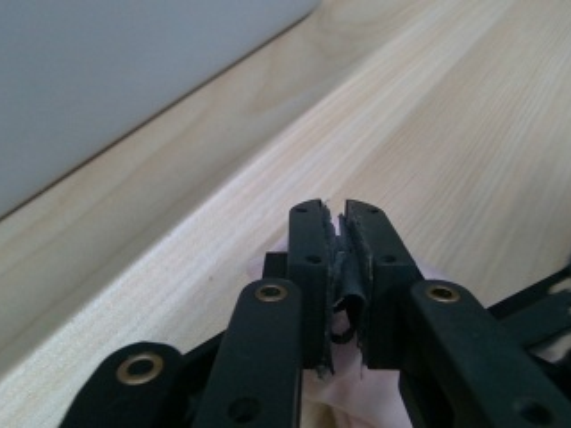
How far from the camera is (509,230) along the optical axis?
6.44 inches

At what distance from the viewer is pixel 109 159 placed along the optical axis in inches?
5.88

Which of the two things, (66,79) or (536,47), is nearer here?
(66,79)

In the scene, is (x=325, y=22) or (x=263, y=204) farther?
(x=325, y=22)

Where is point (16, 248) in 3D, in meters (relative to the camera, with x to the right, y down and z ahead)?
(-0.086, 0.011, 0.127)

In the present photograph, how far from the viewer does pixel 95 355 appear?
0.115m

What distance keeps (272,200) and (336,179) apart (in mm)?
30

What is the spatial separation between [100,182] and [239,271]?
6.1 cm

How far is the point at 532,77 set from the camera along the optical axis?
228mm

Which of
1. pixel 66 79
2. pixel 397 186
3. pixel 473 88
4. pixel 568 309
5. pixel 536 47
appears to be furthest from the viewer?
pixel 536 47

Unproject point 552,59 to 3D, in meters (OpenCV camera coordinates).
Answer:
(0.173, -0.100, 0.242)

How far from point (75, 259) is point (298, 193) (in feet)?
0.269

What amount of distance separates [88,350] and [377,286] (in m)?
0.091

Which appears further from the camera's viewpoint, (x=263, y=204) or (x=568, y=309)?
(x=263, y=204)

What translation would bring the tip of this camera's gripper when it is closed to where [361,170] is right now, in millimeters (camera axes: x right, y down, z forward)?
(19, -26, 54)

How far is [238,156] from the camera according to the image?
16.0 cm

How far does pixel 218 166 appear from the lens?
15.6 cm

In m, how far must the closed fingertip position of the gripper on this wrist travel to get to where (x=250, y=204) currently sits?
0.047

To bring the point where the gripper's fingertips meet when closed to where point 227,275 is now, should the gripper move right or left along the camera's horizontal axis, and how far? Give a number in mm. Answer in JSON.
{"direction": "left", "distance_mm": 34}

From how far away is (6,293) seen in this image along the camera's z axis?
12.0cm

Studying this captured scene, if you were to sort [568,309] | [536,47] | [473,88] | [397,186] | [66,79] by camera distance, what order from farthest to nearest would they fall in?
[536,47]
[473,88]
[397,186]
[66,79]
[568,309]

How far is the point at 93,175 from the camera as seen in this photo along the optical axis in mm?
145

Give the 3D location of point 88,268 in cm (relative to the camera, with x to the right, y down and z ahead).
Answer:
(-6.4, 1.8, 12.8)

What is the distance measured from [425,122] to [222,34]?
0.104 metres

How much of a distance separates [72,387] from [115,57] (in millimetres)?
98

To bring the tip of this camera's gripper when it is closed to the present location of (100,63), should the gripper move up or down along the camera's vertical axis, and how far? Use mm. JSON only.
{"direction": "up", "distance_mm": 53}

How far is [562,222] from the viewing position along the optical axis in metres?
0.172
